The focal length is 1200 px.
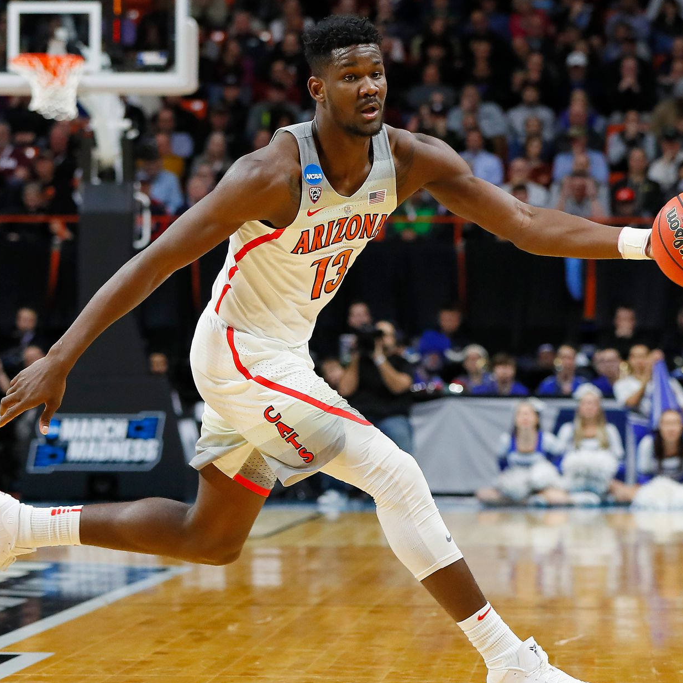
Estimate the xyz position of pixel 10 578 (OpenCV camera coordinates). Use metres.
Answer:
(-1.91, 1.37, 6.90)

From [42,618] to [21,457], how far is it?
591 cm

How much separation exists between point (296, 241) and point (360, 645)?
6.43 feet

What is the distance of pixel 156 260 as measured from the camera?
3845 mm

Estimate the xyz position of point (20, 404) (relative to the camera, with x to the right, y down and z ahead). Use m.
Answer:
(-0.99, 0.20, 3.71)

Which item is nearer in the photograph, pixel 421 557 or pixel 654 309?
pixel 421 557

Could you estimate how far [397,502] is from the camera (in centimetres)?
404

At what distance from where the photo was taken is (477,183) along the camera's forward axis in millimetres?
4300

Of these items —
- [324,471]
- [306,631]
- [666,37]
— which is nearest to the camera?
[324,471]

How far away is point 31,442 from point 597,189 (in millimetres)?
6724

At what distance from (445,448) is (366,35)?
8302 mm

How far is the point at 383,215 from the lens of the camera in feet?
13.9

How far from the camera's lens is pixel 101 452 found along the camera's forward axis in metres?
11.1

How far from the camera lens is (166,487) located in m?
10.9

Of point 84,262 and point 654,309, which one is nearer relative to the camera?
point 84,262

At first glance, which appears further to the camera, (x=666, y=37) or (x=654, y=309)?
(x=666, y=37)

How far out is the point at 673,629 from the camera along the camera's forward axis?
5413 mm

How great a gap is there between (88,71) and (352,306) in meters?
4.07

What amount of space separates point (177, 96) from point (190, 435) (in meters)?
6.33

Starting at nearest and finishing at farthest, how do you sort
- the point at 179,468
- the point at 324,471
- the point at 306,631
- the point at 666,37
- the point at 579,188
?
the point at 324,471
the point at 306,631
the point at 179,468
the point at 579,188
the point at 666,37

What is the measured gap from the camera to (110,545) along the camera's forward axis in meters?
4.48

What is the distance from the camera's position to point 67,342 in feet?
12.5

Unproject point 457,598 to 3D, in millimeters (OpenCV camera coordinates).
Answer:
(387, 860, 3991)
